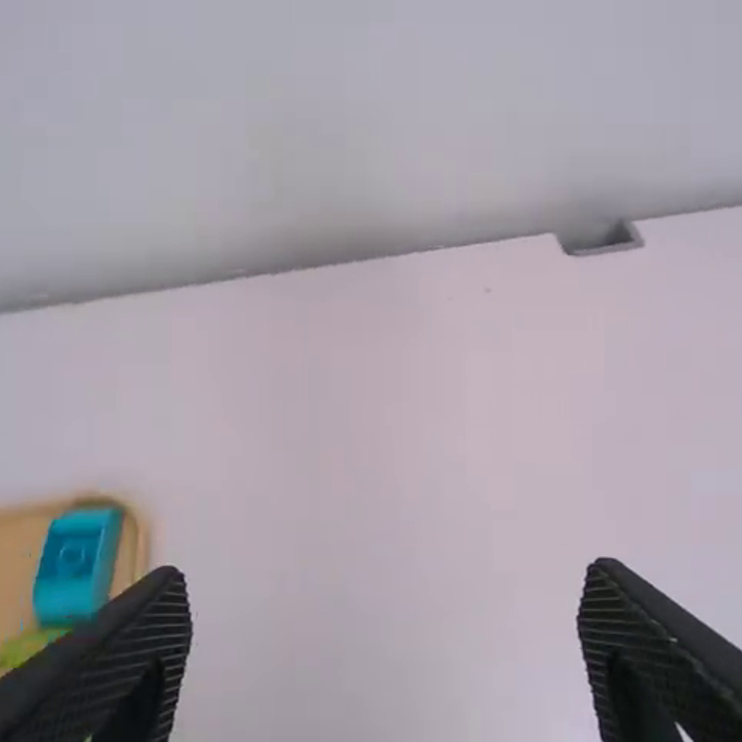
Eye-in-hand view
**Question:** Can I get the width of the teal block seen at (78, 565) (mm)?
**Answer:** About 38 millimeters, judging by the image.

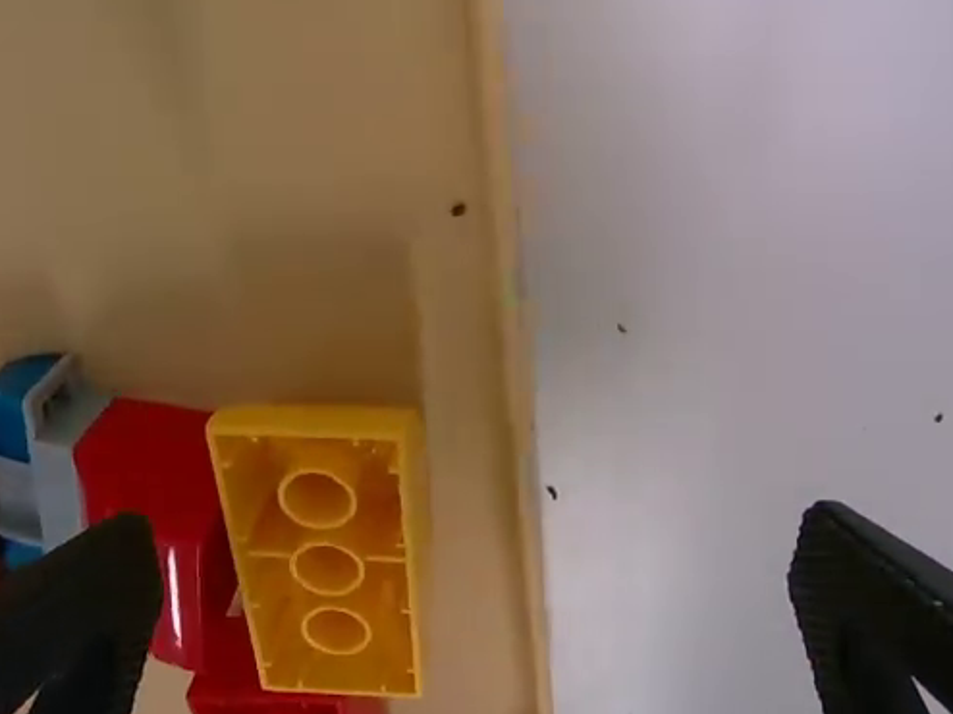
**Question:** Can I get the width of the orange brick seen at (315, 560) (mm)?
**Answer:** About 32 millimeters, judging by the image.

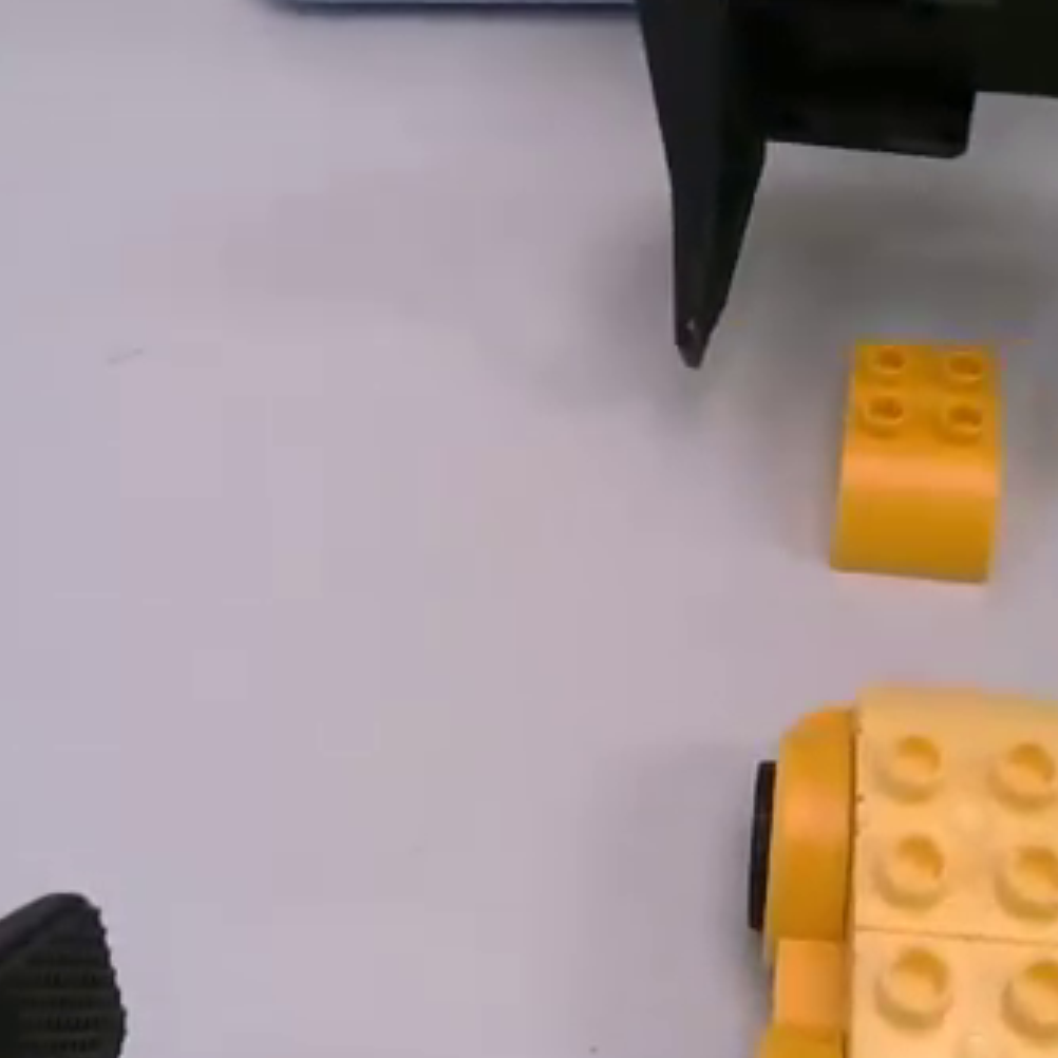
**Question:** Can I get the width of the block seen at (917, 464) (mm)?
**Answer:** About 32 millimeters, judging by the image.

